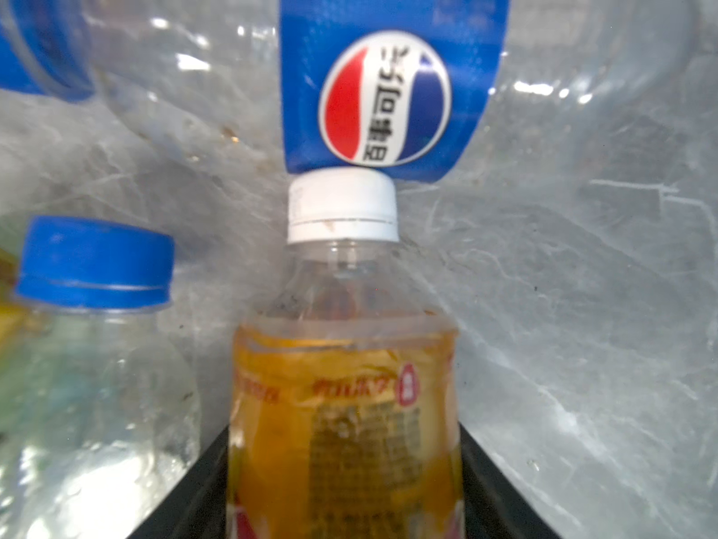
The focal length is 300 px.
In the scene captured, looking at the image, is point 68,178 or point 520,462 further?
point 520,462

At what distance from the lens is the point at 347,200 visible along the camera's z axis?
0.074 meters

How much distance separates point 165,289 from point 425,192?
3.56 inches

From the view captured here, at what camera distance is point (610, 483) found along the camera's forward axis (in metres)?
0.139

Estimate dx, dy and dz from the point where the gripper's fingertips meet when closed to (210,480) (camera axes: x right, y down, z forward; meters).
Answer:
(-0.029, -0.002, -0.026)

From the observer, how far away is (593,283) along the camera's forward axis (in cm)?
13.0

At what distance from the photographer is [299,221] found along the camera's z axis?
0.077 metres

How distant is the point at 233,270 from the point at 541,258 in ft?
0.392

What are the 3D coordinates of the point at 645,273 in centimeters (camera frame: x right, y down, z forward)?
(12.0, 0.1, 13.4)

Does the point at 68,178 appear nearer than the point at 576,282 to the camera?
Yes

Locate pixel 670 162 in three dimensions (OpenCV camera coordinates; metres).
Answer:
(0.129, -0.042, 0.132)

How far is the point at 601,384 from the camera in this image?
13.4 cm

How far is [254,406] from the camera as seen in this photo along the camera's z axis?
64 mm

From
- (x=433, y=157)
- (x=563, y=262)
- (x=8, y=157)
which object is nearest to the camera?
(x=433, y=157)

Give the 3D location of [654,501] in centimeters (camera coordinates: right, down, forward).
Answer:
(12.9, 9.5, 14.3)

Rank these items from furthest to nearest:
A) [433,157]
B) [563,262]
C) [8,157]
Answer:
[563,262]
[8,157]
[433,157]

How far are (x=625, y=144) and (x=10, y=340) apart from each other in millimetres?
207

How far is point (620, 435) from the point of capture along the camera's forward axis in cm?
13.8

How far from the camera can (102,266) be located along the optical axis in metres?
0.064

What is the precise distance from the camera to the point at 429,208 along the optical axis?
11.6cm

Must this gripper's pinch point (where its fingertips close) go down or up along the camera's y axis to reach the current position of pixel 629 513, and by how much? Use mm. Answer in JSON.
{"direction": "down", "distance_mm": 51}

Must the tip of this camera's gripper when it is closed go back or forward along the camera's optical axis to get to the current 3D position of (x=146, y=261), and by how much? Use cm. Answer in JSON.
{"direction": "back", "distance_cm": 2.6}

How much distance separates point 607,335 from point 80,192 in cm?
20.6

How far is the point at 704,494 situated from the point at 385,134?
0.210 m

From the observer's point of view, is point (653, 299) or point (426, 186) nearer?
point (426, 186)

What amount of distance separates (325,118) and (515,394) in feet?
0.406

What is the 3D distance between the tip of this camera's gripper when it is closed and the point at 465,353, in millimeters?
58
